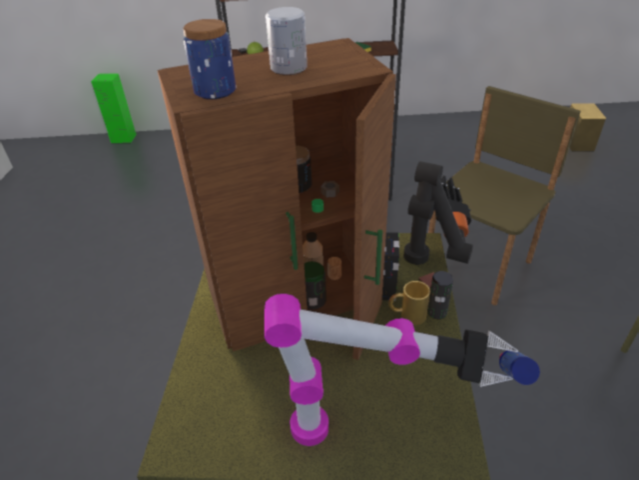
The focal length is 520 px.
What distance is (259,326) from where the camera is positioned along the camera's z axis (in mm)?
1298

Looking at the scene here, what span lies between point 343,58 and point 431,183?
1.532 feet

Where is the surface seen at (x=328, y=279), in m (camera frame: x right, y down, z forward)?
(0.027, 0.113, 1.487)

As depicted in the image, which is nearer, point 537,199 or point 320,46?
point 320,46

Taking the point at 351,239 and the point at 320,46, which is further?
the point at 351,239

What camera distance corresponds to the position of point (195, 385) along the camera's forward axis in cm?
124.7

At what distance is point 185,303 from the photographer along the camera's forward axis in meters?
2.55

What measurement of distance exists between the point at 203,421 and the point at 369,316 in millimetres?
467

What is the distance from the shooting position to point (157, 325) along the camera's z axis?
8.024 ft

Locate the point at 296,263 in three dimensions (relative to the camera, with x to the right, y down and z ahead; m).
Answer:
(-0.053, 0.053, 1.165)

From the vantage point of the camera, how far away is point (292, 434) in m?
1.13

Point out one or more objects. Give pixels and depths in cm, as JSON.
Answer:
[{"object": "jar", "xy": [210, 58], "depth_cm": 89.6}, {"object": "can", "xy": [439, 294], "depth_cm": 131.7}, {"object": "nut", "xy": [329, 189], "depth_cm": 123.9}]

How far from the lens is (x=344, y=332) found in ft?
3.16

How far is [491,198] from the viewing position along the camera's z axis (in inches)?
92.84

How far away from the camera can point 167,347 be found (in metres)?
2.34

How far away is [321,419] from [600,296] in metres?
1.93

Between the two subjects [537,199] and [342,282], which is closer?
[342,282]

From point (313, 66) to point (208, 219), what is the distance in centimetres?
37.8
